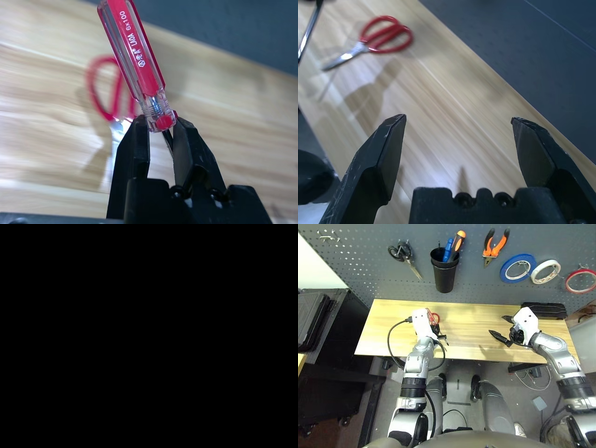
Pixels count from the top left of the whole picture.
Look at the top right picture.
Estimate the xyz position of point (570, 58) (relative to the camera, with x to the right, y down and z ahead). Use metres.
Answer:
(0.148, -0.061, 0.218)

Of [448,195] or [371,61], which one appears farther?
[371,61]

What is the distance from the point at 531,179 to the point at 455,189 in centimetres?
15.3

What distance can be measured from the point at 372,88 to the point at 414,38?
129mm

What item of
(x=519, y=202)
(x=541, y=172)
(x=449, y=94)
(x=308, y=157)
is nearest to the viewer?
(x=519, y=202)

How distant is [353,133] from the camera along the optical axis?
25.2 cm

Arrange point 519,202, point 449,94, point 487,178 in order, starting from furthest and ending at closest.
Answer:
point 449,94
point 487,178
point 519,202

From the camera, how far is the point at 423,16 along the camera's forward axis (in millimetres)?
380

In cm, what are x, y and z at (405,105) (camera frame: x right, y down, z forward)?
(-5.9, -0.7, 28.1)

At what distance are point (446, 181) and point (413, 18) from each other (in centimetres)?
31.7

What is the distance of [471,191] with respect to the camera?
231mm

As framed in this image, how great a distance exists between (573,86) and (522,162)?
0.18 meters

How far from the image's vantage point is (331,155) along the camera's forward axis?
9.28 inches

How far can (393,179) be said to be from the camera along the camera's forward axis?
0.324 ft

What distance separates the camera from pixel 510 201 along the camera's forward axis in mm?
60

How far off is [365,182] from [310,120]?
0.768ft

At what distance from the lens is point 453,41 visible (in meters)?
0.35

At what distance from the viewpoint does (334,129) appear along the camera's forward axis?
0.25m

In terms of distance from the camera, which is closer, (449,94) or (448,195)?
(448,195)

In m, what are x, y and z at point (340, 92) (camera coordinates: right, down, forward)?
(-0.159, -0.027, 0.280)

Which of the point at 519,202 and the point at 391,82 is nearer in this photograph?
the point at 519,202

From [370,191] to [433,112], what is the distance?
202 mm

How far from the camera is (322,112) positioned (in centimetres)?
26.2
